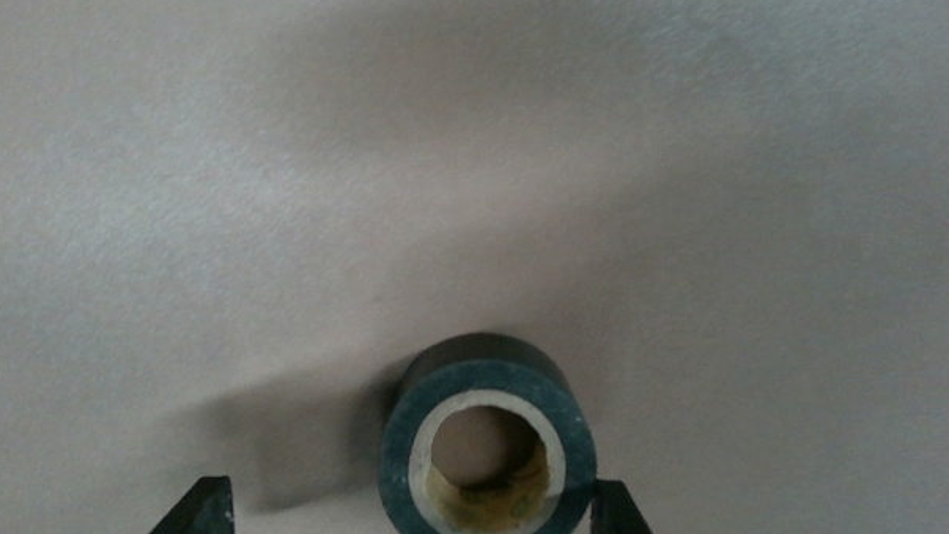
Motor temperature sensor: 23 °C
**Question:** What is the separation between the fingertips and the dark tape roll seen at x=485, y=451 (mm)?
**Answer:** 33mm

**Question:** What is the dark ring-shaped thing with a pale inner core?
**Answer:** It is a roll of tape.

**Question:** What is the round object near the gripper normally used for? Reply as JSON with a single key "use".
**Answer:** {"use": "sticking, wrapping or sealing things"}

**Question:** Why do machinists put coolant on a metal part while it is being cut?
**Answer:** Coolant carries away heat and reduces friction, which helps the cutting tool last longer.

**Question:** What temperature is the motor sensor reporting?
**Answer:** The motor sensor is reporting 23 °C.

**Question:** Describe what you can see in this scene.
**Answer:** A roll of dark tape with a pale core sits near the bottom of the view, on a plain greyish surface. The dark tips of the gripper show at the bottom edge on either side of it. Soft shadows fall across the surface, which is otherwise empty.

